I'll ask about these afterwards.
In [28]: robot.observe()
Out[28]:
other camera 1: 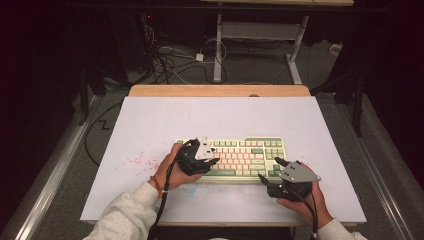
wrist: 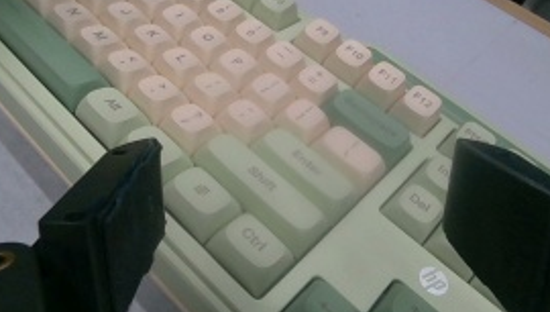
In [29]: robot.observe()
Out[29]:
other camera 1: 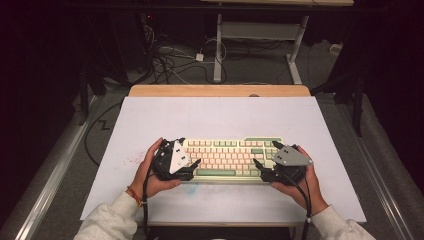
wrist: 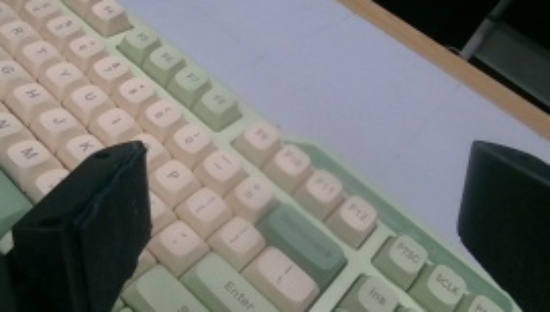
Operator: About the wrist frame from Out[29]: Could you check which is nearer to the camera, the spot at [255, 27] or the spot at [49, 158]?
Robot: the spot at [49, 158]
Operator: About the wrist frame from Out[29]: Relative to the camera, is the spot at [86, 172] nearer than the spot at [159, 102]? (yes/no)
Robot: yes
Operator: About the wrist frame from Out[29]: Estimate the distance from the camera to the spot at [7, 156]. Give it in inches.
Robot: 6.7 inches
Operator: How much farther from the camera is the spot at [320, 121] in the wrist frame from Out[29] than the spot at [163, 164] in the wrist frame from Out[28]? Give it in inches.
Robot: 6.0 inches
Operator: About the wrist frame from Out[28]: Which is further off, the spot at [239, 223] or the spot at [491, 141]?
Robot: the spot at [491, 141]
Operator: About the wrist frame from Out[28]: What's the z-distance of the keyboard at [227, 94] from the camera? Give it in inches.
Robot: 6.8 inches
